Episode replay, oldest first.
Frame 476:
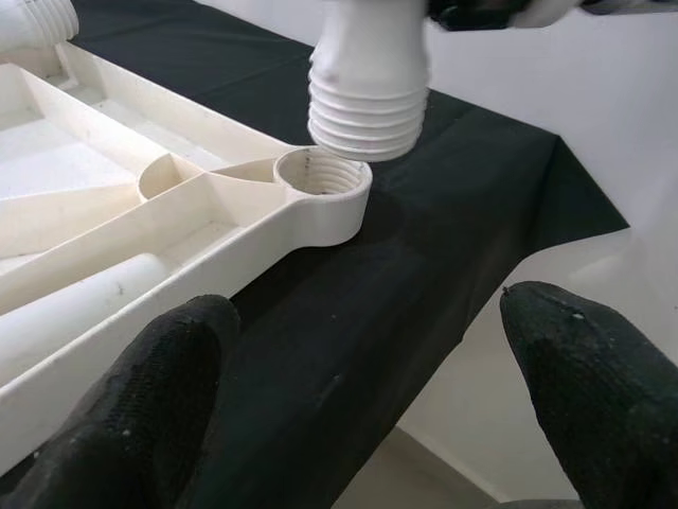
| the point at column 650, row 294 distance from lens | 18 in. |
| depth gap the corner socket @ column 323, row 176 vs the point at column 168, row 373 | 9 in. |
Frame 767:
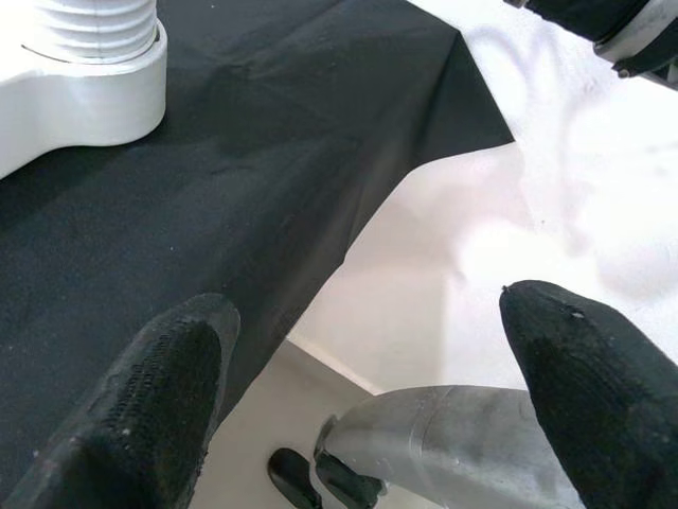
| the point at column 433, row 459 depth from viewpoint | 15 in. |
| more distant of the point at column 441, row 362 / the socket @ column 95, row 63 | The point at column 441, row 362. |
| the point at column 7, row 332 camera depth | 7 in. |
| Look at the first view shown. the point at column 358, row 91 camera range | 8 in. |
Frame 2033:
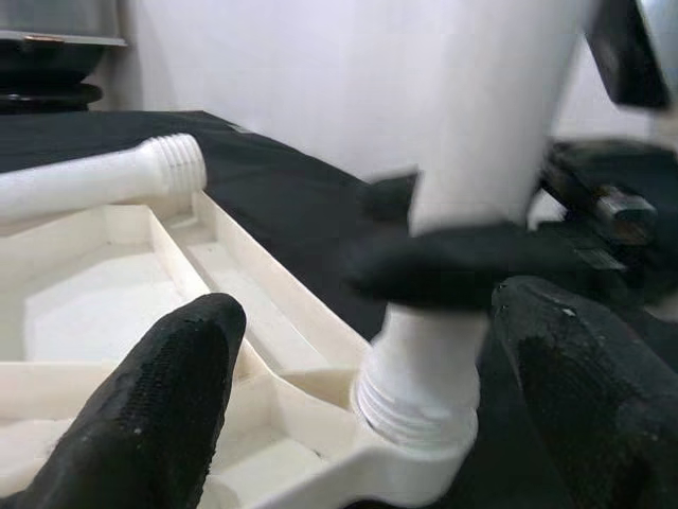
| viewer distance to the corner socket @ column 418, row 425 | 7 in. |
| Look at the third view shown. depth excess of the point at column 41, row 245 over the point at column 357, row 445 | 5 in. |
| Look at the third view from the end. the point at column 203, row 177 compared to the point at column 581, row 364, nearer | The point at column 581, row 364. |
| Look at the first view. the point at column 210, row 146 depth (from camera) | 14 in. |
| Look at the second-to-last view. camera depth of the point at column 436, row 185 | 20 in. |
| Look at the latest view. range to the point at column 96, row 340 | 9 in. |
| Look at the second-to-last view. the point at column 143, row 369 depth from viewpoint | 3 in. |
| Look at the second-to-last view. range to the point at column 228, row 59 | 13 in. |
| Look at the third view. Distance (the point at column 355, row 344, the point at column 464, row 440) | 3 in. |
